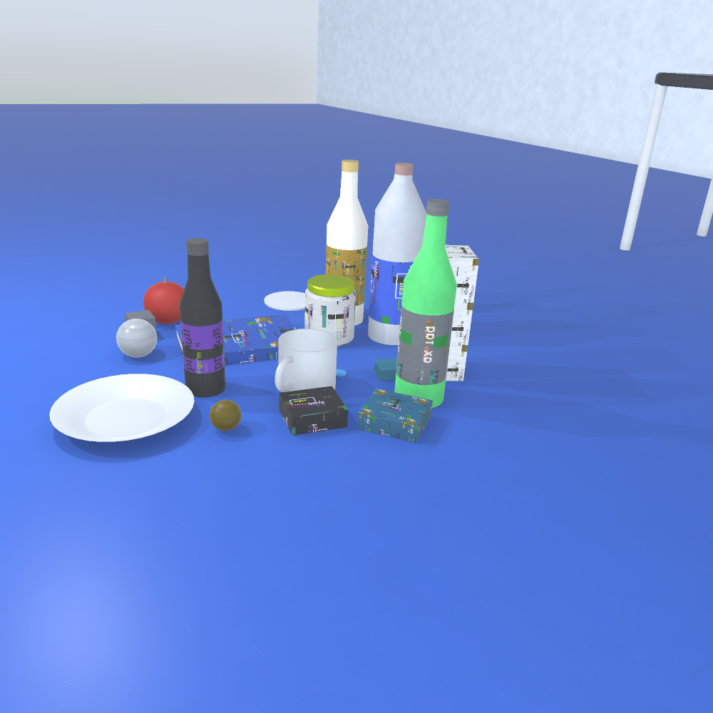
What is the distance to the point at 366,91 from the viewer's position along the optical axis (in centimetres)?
519.7

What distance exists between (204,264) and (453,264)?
0.36 meters

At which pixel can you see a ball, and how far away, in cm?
[225,415], 88.1 cm

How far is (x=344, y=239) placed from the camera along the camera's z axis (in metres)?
1.19

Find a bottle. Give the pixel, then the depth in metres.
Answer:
(427, 313), 0.923 metres

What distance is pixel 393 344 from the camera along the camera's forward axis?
1193 mm

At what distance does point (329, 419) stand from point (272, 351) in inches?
9.52

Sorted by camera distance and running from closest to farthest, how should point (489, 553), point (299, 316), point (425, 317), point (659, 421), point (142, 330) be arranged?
point (489, 553) < point (425, 317) < point (659, 421) < point (142, 330) < point (299, 316)

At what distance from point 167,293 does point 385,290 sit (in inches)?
15.46

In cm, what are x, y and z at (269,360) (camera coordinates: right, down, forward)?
(-14.6, 0.7, 111.3)

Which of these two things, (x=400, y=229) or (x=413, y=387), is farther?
(x=400, y=229)

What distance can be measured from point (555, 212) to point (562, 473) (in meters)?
1.61

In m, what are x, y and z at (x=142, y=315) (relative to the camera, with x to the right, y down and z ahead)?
(-0.375, -0.072, 1.155)

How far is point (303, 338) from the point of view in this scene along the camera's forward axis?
1.05m

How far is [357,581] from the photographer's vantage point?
66.4cm

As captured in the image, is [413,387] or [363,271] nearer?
[413,387]

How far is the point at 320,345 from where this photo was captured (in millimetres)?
1049

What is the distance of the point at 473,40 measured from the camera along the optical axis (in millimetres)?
4155

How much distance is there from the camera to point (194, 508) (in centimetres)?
75.5
